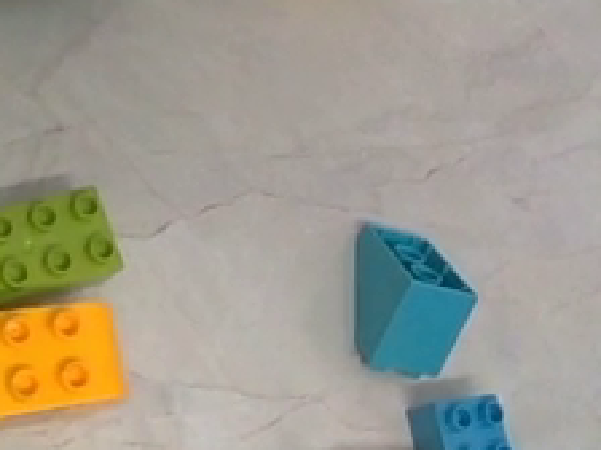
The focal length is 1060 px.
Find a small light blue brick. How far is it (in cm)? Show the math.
Location: (411, 295)
Edges: (415, 237), (415, 376)
Size in the image = 376 - 237 = 139 px
Real size ≈ 5.7 cm
Depth = focal length × real size / size in the image = 1060 × 5.7 / 139 = 43.5 cm
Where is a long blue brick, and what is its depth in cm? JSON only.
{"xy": [460, 435], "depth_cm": 40.3}
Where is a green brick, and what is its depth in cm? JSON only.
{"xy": [30, 250], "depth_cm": 35.3}
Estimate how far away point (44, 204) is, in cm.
35.8
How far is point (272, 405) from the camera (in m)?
0.392
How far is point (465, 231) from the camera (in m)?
0.470
